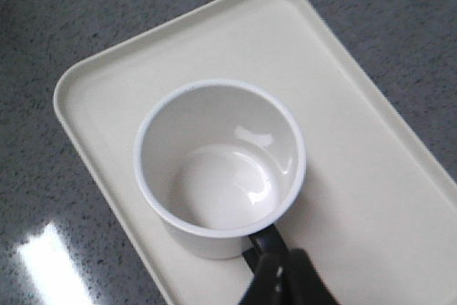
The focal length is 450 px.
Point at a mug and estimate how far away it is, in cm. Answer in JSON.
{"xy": [220, 152], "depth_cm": 33.5}
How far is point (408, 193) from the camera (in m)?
0.345
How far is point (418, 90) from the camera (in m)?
0.385
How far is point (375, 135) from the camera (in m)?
0.360
